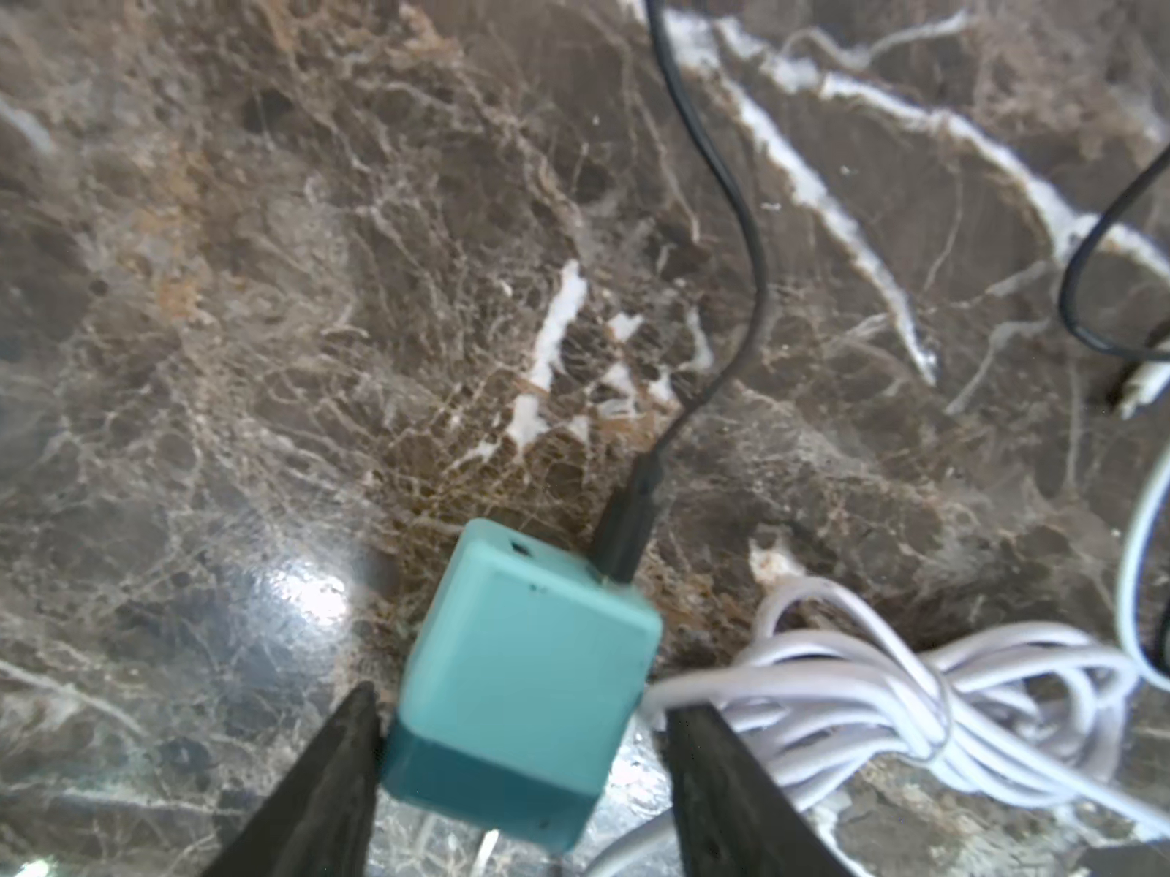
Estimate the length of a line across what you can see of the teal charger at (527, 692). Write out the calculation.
Physical size ~ 3.7 cm
Edges: (414, 647), (623, 730)
Size in pixels = sqrt((623 - 414)**2 + (730 - 647)**2) = 225 px
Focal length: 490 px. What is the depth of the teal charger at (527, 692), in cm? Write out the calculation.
Distance = focal length * physical size / size in pixels = 490 * 3.7 / 225 = 8.1 cm
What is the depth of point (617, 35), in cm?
10.2
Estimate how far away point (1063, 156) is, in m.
0.116
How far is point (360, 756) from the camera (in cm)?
8.0
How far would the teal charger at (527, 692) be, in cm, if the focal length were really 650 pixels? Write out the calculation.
Distance = focal length * physical size / size in pixels = 650 * 3.7 / 225 = 10.7 cm
